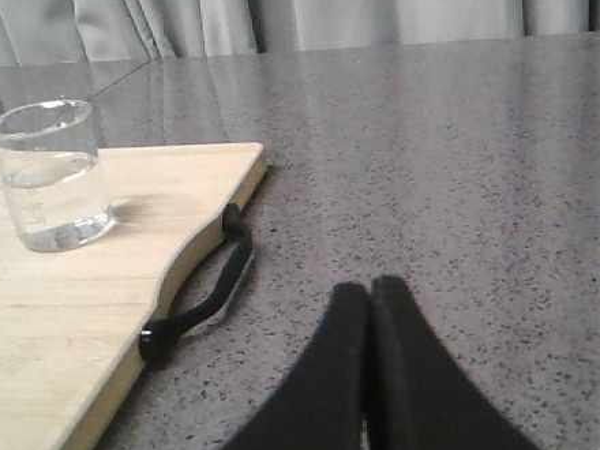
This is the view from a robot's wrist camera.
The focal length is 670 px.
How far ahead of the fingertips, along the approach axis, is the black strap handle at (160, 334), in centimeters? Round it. 11 centimeters
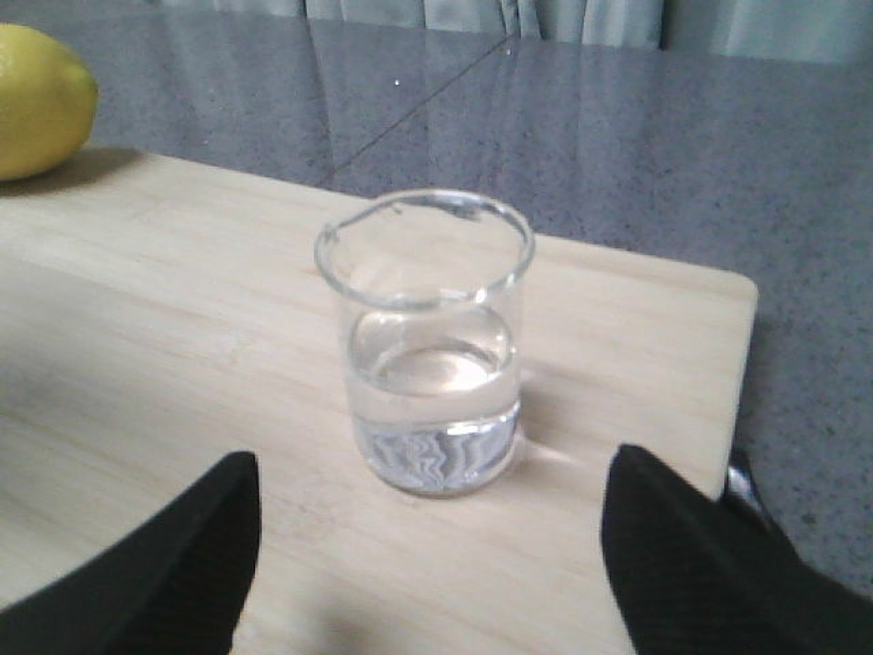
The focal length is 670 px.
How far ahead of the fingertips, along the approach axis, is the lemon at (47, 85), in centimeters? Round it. 21 centimeters
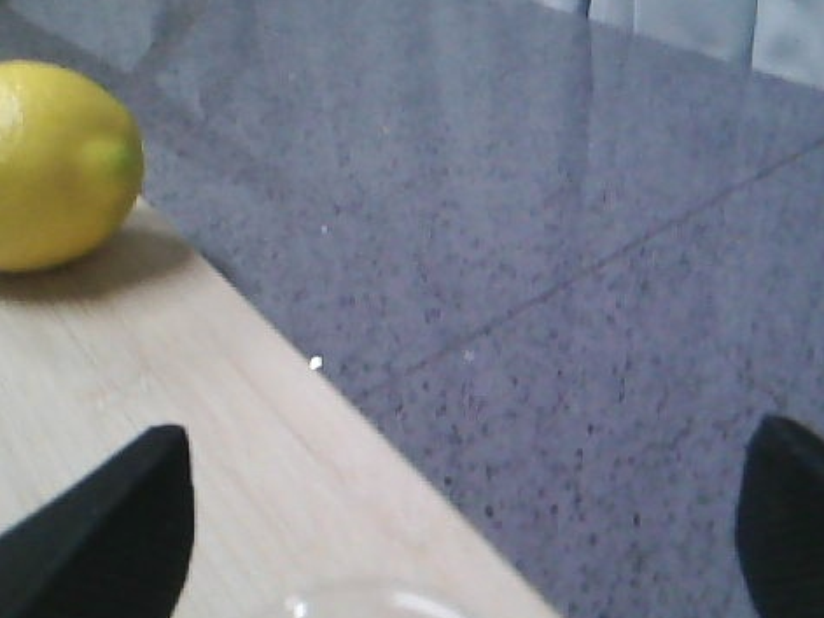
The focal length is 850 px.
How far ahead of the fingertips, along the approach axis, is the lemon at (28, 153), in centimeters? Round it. 15 centimeters
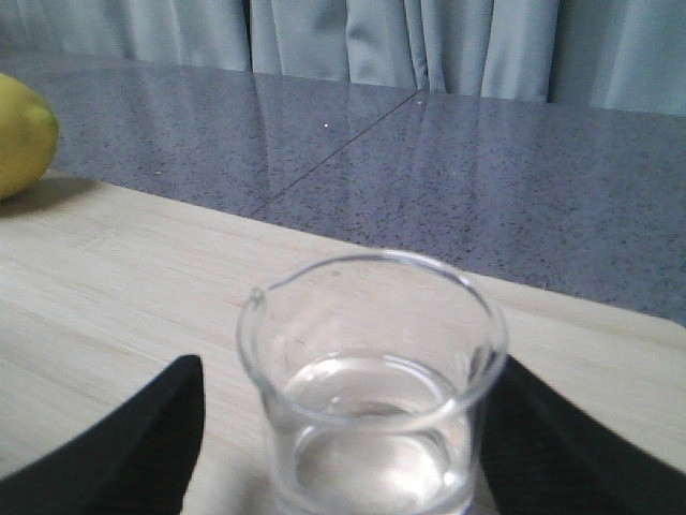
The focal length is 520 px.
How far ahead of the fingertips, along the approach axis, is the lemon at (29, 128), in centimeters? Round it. 16 centimeters
